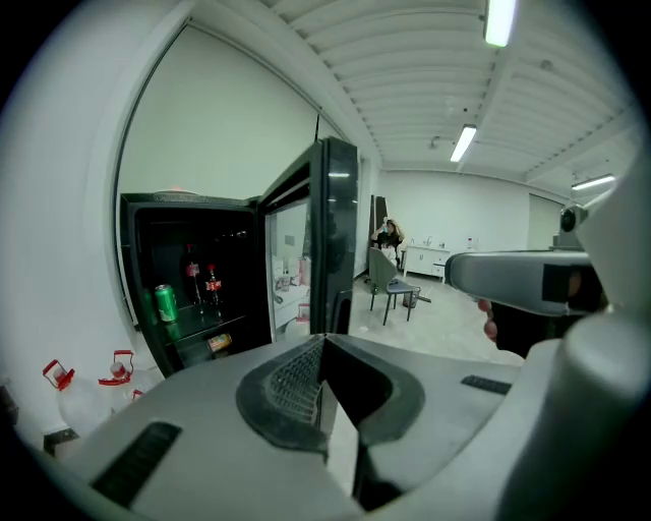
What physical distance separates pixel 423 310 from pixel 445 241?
7.490 ft

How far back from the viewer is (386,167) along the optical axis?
3547 mm

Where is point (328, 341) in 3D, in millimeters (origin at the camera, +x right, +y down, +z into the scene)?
(2, 56, 97)

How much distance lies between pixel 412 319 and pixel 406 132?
3.235 m

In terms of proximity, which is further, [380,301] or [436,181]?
[436,181]

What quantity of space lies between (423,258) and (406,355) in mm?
4110

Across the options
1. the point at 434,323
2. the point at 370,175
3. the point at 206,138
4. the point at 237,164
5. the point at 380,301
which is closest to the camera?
the point at 206,138

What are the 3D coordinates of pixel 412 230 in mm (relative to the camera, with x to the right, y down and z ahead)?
(2196, -734, 3541)

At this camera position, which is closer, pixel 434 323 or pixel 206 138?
pixel 206 138

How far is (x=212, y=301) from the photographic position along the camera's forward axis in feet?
1.921

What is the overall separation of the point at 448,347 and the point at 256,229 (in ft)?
6.306

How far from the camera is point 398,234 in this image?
2576mm

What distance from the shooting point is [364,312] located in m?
1.936

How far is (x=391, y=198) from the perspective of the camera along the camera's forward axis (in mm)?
3688

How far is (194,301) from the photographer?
55.6 centimetres

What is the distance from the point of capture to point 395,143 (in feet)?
8.748

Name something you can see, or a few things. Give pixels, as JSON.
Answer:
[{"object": "green can", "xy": [164, 301]}]

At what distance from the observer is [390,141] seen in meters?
2.637
